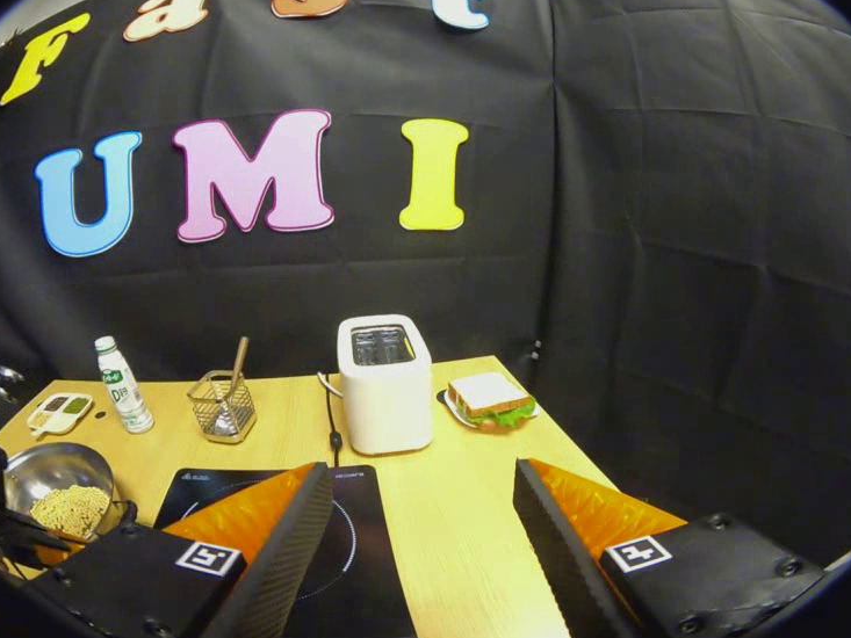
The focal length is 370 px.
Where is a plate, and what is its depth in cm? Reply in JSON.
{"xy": [442, 396], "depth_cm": 66.7}
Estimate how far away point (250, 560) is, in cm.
6.6
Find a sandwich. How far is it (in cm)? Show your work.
Position in the image: (493, 405)
Endpoints: (452, 402), (533, 398)
Span in pixels = √((533 − 452)² + (402 − 398)²) = 81 px
Real span ≈ 12.9 cm
Distance from the camera = focal length × real span / span in pixels = 370 × 12.9 / 81 = 58.9 cm
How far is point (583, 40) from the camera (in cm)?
80.1
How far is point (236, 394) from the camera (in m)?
0.544
